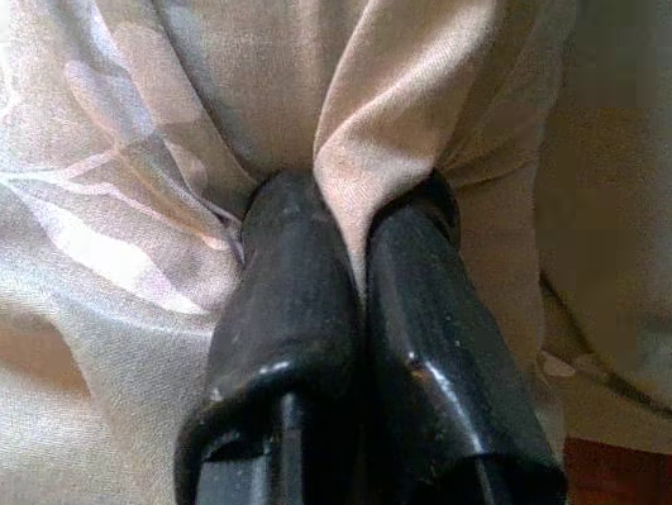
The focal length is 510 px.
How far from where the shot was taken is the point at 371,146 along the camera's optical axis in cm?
7.2

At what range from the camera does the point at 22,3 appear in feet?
0.276

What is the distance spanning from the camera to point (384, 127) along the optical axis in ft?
0.232

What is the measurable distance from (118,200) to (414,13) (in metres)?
0.060

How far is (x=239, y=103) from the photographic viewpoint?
3.32 inches

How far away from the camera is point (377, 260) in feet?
0.209

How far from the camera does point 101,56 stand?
8.5 centimetres

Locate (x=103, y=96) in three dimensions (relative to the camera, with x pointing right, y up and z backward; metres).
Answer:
(-0.040, 0.026, -0.085)

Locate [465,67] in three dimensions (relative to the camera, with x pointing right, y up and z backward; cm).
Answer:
(1.7, 2.5, -6.8)

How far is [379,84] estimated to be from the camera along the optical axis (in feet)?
0.235

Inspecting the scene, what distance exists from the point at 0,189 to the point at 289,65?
0.187 ft

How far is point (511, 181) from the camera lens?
0.360 ft

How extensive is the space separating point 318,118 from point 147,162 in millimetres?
31

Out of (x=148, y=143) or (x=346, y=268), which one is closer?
(x=346, y=268)

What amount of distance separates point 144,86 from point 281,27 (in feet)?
0.082

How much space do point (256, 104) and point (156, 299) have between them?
1.46 inches

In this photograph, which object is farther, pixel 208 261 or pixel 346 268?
pixel 208 261

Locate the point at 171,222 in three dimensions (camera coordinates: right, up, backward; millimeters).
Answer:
(-30, 6, -92)

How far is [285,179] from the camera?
84 mm
